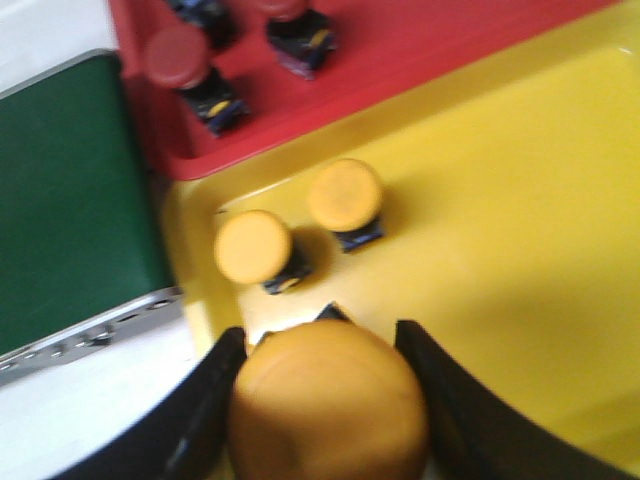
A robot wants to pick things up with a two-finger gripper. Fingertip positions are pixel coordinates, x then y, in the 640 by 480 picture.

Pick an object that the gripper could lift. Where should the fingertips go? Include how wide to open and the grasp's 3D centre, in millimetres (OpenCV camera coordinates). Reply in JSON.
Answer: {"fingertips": [[347, 146], [356, 271]], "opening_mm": 73, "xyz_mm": [20, -12, 280]}

